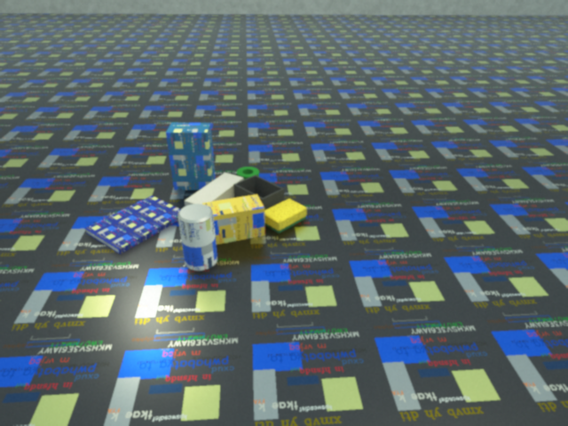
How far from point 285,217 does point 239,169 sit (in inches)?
11.44

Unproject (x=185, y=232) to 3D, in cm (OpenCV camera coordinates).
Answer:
(-18.6, 3.6, 79.4)

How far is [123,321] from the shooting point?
72.9cm

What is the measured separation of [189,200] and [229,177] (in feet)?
0.454

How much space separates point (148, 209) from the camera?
1.010 metres

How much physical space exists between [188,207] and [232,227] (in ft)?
0.416

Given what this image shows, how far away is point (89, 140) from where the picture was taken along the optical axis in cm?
138.8

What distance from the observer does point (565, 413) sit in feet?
1.958

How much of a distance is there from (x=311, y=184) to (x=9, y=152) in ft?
3.087

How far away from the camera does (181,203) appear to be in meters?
1.061

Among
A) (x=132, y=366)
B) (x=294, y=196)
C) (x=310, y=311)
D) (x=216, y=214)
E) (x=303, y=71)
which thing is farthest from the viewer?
(x=303, y=71)

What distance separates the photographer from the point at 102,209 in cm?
103.1

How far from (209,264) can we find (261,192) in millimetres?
304

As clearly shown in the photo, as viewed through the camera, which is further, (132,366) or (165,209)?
(165,209)

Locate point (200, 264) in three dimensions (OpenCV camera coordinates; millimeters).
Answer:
(-165, 100, 830)

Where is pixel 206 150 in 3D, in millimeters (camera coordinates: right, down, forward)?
(-195, -157, 1059)

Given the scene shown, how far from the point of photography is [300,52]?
2.559 meters

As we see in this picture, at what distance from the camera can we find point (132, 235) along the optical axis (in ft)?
3.022

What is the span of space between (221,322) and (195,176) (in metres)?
0.480

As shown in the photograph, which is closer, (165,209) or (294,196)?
(165,209)

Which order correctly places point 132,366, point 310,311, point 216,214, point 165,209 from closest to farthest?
point 132,366
point 310,311
point 216,214
point 165,209

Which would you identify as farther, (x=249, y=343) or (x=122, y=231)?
(x=122, y=231)

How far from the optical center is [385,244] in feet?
3.044
